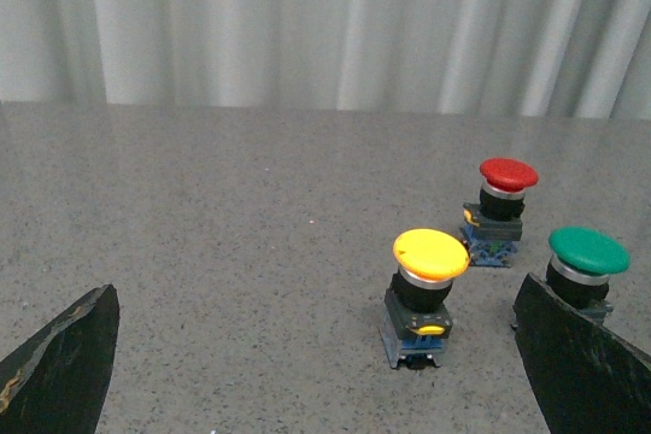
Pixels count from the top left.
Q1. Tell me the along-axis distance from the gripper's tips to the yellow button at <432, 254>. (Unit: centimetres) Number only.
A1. 12.4

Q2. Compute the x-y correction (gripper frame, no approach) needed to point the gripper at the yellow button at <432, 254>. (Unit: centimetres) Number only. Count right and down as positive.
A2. [7.9, 8.3]

